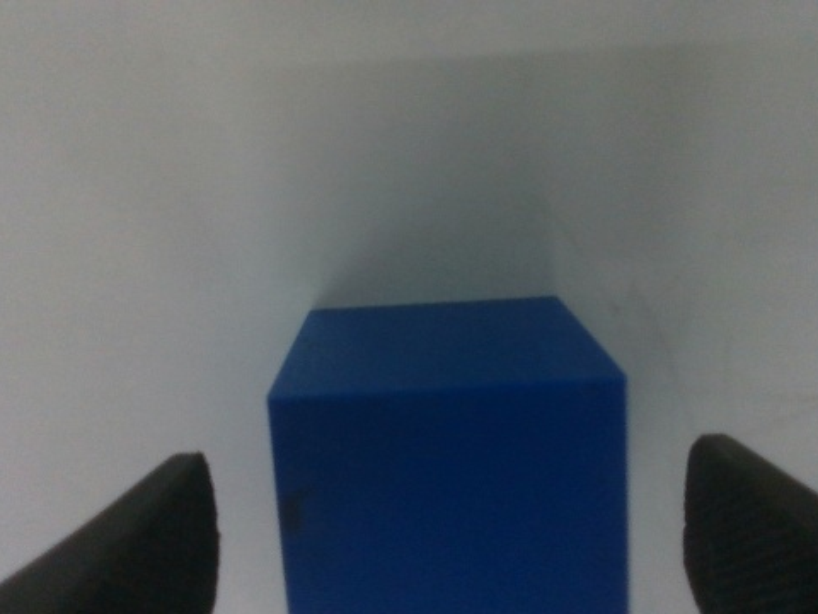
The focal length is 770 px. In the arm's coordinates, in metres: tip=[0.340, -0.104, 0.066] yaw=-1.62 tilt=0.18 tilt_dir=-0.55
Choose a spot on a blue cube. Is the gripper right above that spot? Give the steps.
Blue cube: at (450, 393)
Going straight down, the gripper lands at: (458, 508)
Gap right in the image ≈ -0.002 m
Gap up in the image ≈ 0.022 m
Image right, in the arm's axes = (cos(yaw), sin(yaw)) = (cos(-1.62), sin(-1.62)) = (-0.049, -0.999)
Image up, in the arm's axes = (-sin(yaw), cos(yaw)) = (0.999, -0.049)
Move = gap right · image right + gap up · image up = -0.002 · (-0.049, -0.999) + 0.022 · (0.999, -0.049) = (0.022, 0.001) m
Goal = tip + move = (0.340, -0.104) + (0.022, 0.001) = (0.362, -0.103) m
Distance to move = √(0.022² + 0.001²) = 0.022 m
Lined up (within 0.02 m)? 0.022 ≥ 0.02, so no
